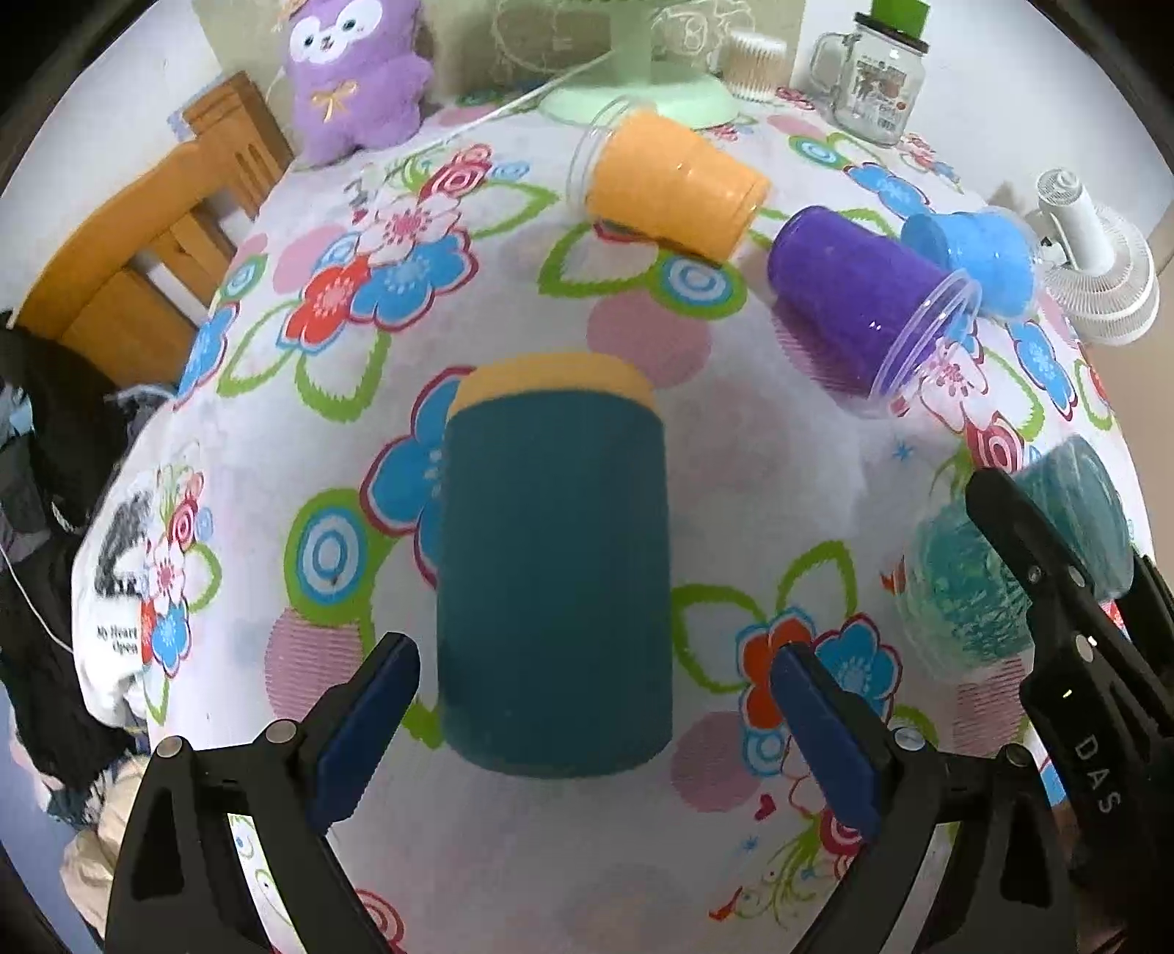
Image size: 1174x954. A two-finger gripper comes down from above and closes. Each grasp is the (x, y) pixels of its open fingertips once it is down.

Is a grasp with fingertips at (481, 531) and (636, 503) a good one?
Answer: No

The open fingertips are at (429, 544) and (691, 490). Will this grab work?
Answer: Yes

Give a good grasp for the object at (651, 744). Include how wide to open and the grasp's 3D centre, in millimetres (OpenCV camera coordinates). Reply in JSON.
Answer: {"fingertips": [[421, 572], [706, 568]], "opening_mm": 86, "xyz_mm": [-9, 18, 130]}

